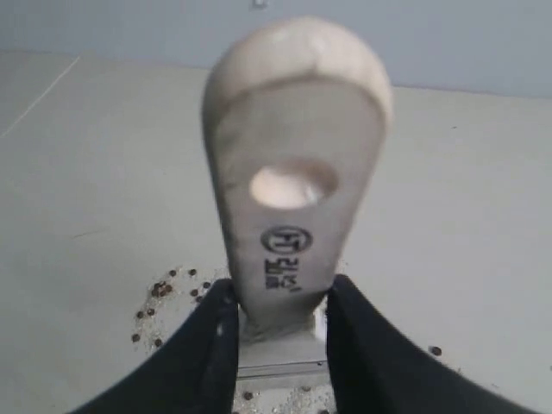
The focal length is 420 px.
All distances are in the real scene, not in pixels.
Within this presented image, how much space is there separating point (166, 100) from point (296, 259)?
27.93 inches

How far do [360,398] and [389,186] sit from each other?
0.46 meters

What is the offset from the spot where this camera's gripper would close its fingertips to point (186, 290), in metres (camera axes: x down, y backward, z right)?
(0.084, -0.382, -0.105)

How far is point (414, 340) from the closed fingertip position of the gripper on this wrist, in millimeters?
320

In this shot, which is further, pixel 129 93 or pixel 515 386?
pixel 129 93

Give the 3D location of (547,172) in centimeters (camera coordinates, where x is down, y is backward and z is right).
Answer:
(-1.9, -45.4, 28.9)

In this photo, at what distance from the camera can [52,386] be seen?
0.48 meters

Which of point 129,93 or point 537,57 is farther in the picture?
point 129,93

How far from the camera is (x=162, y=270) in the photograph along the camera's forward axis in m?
0.53

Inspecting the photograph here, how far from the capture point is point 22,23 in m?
0.95

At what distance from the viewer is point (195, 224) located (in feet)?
1.84

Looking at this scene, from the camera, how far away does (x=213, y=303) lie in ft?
0.32

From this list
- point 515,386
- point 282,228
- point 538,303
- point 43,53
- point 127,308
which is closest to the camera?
point 282,228

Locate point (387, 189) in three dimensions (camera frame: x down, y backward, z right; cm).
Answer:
(-0.2, -50.3, 13.4)

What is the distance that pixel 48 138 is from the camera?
2.584 ft

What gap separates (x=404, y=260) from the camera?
0.44 metres

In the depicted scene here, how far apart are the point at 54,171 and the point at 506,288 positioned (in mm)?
681

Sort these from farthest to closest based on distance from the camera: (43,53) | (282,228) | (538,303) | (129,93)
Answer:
1. (43,53)
2. (129,93)
3. (538,303)
4. (282,228)

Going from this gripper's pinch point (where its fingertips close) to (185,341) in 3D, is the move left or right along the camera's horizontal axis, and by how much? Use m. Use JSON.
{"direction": "left", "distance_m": 0.018}

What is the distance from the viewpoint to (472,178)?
0.48 metres

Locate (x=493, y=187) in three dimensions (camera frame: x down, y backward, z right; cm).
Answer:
(-0.3, -46.3, 23.7)

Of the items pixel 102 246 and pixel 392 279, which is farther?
pixel 102 246

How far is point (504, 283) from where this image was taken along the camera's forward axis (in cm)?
40.1

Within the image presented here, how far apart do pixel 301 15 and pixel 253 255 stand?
544mm

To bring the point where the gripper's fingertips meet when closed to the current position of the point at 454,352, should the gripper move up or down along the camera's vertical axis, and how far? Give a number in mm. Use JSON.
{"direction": "down", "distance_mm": 109}

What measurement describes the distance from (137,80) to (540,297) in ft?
2.39

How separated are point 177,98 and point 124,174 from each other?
170 mm
